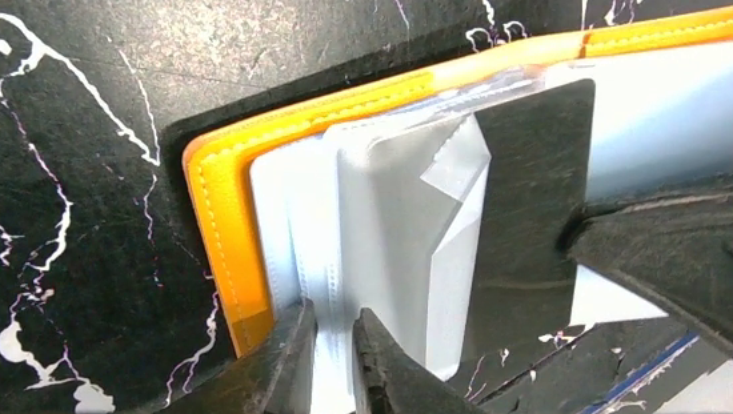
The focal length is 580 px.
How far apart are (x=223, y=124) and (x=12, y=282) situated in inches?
2.02

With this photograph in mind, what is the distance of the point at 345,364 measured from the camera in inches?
6.19

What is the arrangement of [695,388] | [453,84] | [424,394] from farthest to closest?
[695,388] > [453,84] > [424,394]

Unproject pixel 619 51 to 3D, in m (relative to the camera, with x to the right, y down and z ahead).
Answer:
(0.063, -0.039, 0.150)

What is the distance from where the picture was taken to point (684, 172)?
161 mm

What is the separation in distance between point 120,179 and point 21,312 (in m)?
0.033

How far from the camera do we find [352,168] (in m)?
0.128

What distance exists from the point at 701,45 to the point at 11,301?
0.556 feet

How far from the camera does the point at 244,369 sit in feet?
0.313

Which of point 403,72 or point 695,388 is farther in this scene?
point 695,388

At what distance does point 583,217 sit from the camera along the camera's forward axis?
156 mm

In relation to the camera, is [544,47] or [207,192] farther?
[544,47]

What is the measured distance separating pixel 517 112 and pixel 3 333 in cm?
11.9

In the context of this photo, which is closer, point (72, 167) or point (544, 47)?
point (72, 167)

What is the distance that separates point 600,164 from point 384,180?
5.9 cm

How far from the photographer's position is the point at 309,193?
0.125 metres

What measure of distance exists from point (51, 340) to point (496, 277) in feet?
0.363

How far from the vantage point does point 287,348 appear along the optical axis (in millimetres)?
107

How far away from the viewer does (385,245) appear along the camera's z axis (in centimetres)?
14.2

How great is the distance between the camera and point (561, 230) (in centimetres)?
15.6

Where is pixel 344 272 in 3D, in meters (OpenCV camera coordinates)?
(-0.005, 0.016, 0.141)

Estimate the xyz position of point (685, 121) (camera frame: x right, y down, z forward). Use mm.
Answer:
(82, -22, 153)

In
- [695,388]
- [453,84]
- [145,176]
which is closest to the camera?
[145,176]
